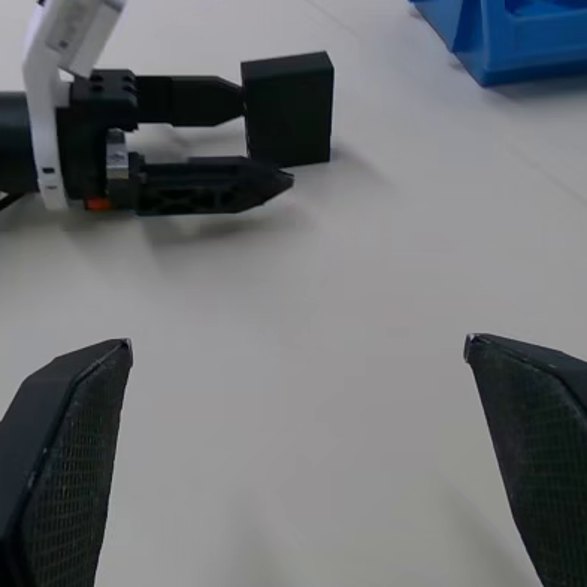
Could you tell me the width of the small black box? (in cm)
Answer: 4.6 cm
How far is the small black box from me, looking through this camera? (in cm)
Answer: 30.3 cm
